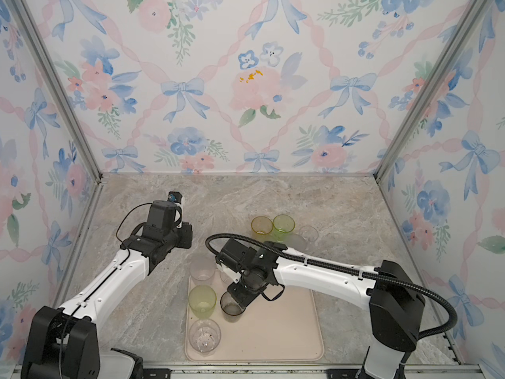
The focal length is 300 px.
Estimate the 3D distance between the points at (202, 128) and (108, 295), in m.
0.78
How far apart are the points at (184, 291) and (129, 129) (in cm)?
63.4
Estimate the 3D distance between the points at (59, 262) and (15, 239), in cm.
24.8
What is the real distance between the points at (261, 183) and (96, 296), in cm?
86.9
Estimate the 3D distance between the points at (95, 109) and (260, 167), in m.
0.68
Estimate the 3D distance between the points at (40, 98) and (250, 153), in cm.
75.4
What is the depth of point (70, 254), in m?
1.06
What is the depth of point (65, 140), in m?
1.07
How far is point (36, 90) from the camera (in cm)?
88.4
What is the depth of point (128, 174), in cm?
125.4
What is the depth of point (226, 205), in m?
1.15
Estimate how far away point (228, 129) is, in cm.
112.5
